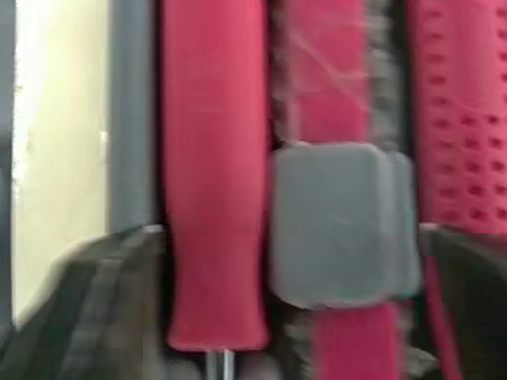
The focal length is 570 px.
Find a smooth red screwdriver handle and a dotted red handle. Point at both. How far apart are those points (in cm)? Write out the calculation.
Smooth red screwdriver handle: at (213, 124), depth ≈ 11.2 cm
Dotted red handle: at (465, 81), depth ≈ 11.1 cm
Difference in the image plane ≈ 5.0 cm
Depth difference = 11.2 − 11.1 = 0.1 cm
Total distance = √(difference in the image plane² + depth difference²) = √(5.0² + 0.1²) = 5.0 cm
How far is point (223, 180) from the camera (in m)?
0.111
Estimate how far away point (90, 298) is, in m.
0.076
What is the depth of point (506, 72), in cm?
11.0
